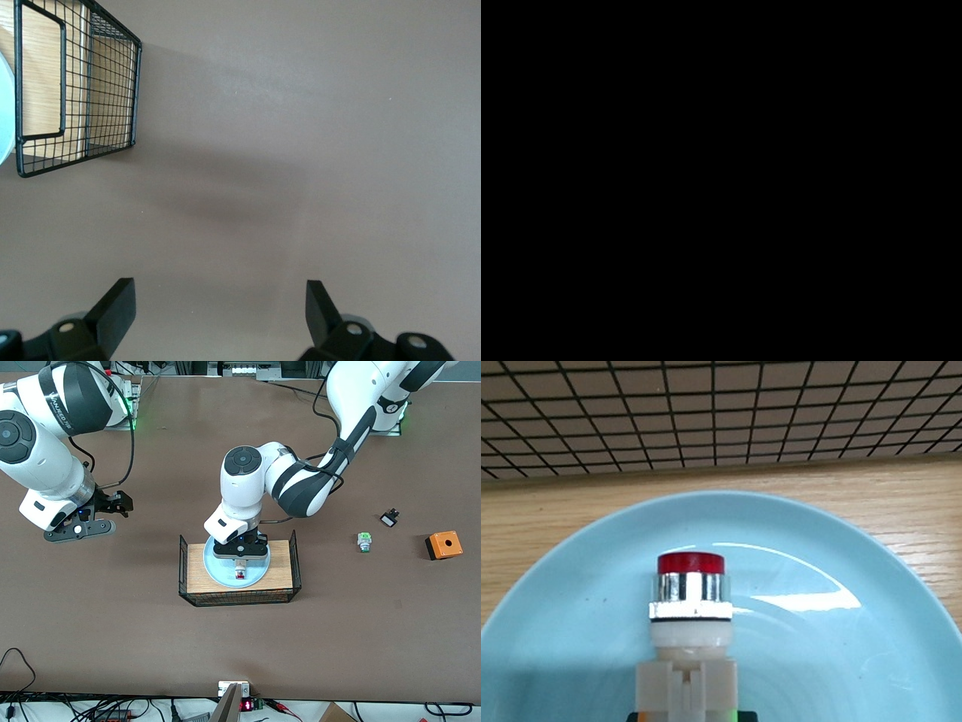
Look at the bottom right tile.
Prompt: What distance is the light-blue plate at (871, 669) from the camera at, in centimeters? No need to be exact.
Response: 17 centimeters

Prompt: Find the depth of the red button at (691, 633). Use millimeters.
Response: 145 millimeters

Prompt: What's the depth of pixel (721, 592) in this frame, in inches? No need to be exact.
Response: 6 inches

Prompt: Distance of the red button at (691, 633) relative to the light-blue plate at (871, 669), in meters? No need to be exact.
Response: 0.08 meters

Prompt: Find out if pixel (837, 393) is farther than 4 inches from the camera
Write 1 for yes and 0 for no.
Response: 1

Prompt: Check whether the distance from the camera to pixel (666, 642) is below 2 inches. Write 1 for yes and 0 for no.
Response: 0

